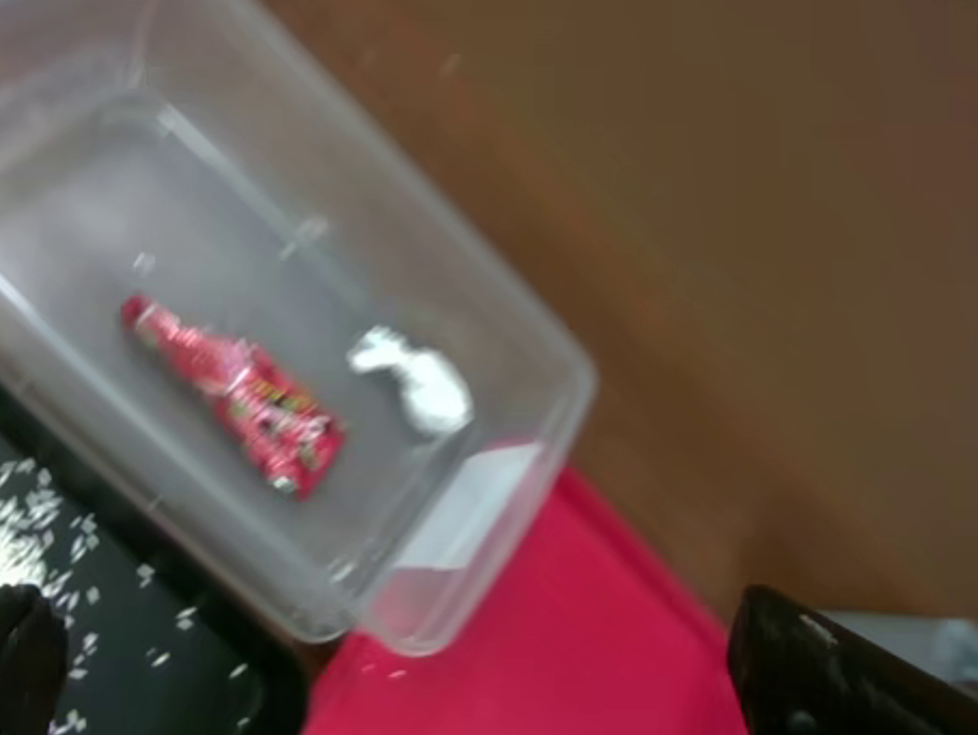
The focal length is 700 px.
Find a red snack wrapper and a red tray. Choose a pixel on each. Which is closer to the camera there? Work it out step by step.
Red snack wrapper: pixel (289, 434), depth ≈ 37.5 cm
Red tray: pixel (580, 673), depth ≈ 43.2 cm
Depths: 37.5 < 43.2
Closer to the camera: red snack wrapper
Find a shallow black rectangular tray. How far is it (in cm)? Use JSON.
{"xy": [203, 708], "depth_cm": 32.6}
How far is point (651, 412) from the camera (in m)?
0.536
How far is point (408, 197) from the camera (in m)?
0.354
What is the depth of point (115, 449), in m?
0.327
